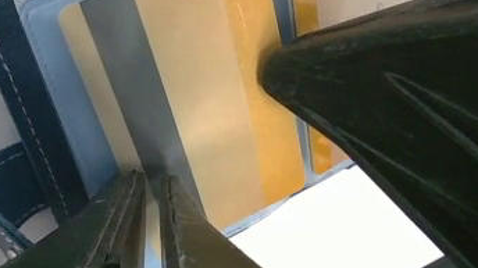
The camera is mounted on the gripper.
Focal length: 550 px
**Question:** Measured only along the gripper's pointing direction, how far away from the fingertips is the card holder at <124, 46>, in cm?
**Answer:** Around 1.5 centimeters.

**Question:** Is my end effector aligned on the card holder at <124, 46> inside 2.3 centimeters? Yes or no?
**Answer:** No.

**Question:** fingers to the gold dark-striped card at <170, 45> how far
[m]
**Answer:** Around 0.038 meters.

